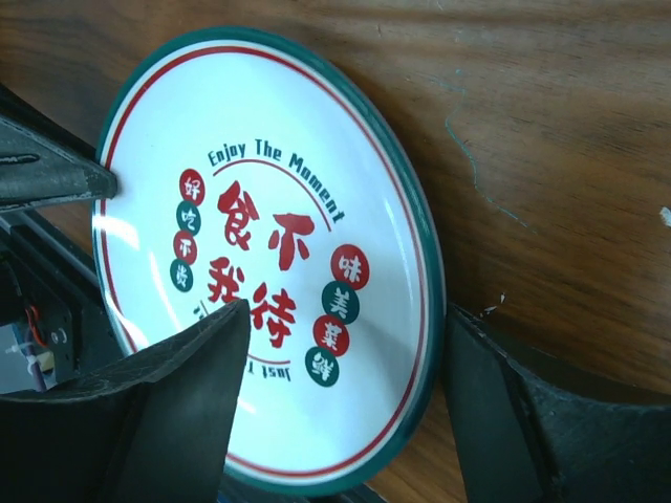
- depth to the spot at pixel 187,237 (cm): 20.6
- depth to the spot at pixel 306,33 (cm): 15.5
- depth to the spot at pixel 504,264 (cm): 13.4
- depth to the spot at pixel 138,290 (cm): 23.5
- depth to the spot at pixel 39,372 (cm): 40.8
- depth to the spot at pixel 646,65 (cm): 10.2
